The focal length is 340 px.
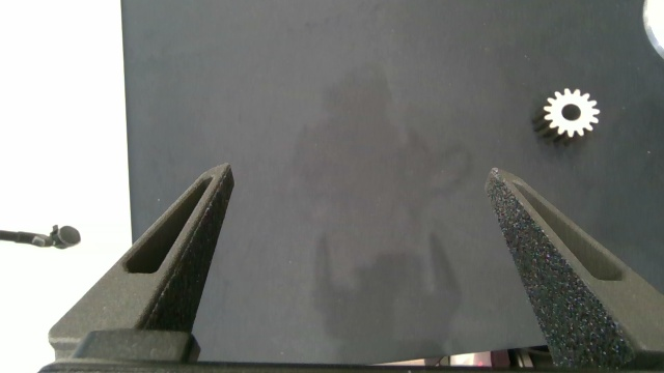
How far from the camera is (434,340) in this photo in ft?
0.966

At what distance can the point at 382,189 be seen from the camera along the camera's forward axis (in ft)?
1.049

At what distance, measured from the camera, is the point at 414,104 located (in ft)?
1.067

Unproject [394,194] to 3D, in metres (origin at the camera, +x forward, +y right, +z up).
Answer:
(0.317, 0.059, -0.008)

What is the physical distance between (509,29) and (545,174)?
0.143 metres

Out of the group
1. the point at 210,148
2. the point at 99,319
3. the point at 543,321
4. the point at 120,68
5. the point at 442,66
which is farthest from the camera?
the point at 120,68

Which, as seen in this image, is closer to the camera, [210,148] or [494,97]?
[494,97]

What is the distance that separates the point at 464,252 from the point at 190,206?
26.1cm

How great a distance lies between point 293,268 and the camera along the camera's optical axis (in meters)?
0.324

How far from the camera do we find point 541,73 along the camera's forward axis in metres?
0.308

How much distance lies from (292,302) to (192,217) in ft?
0.815

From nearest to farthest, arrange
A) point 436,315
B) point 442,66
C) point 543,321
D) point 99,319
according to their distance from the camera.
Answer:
point 99,319 < point 543,321 < point 436,315 < point 442,66

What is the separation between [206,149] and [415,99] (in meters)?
0.220

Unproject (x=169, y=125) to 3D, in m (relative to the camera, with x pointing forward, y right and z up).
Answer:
(0.367, -0.177, 0.066)

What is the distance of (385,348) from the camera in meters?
0.300

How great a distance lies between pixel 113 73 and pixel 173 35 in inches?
3.30

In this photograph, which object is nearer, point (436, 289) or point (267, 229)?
point (436, 289)

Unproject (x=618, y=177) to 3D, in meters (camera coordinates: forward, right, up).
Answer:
(0.285, 0.246, 0.007)

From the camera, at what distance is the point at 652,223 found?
0.276 m

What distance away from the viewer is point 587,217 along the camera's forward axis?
28.5 centimetres

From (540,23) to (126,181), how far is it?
45.0cm

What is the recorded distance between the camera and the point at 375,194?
32.0 centimetres

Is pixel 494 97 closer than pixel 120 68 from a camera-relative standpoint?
Yes
